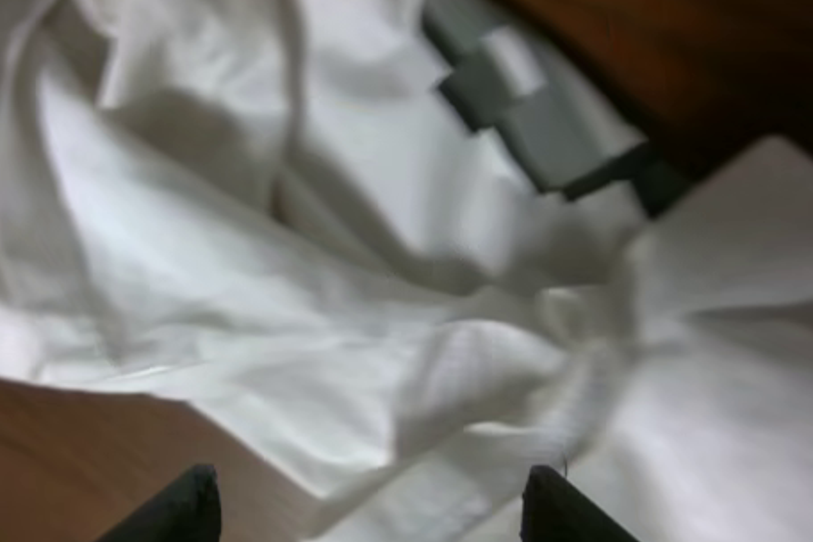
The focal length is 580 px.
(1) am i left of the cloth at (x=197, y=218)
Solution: no
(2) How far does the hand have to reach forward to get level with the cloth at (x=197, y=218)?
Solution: about 8.7 cm
